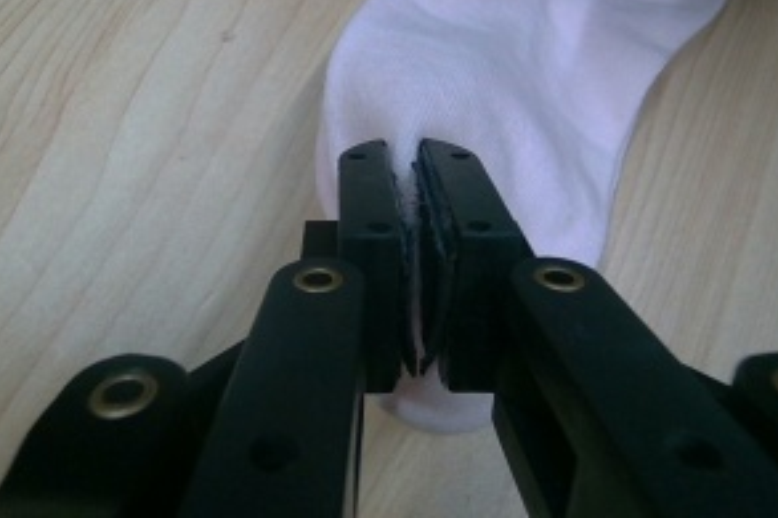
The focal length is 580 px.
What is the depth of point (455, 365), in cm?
8.5
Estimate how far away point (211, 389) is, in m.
0.068
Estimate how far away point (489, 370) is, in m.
0.084
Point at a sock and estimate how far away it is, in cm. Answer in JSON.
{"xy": [516, 41], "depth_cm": 16.8}
